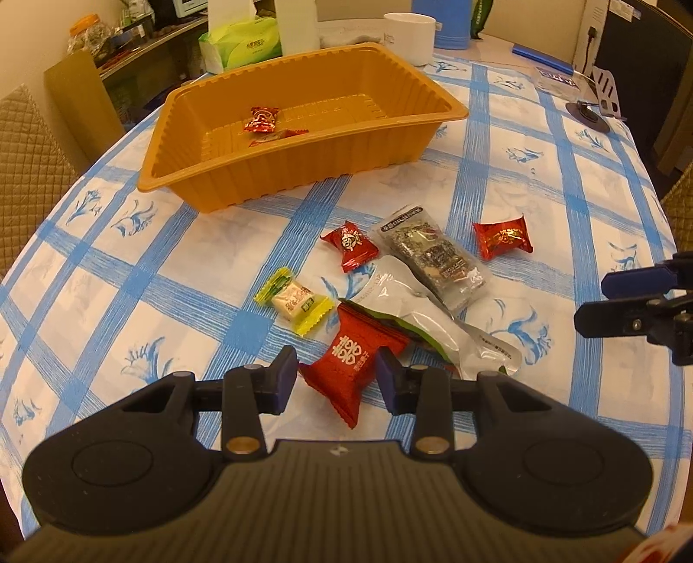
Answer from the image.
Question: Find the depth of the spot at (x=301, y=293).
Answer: Roughly 20.9 centimeters from the viewpoint.

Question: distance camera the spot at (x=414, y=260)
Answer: The spot at (x=414, y=260) sits about 20.8 centimeters away.

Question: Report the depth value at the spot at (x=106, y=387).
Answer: I'd say 18.8 centimeters.

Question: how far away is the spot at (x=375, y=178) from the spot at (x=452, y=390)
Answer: Close to 22.9 centimeters.

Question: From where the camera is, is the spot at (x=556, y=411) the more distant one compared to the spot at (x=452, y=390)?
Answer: no

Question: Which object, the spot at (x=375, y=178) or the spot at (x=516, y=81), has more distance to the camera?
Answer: The spot at (x=516, y=81).

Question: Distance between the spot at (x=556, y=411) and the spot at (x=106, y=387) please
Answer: About 26.8 centimeters.

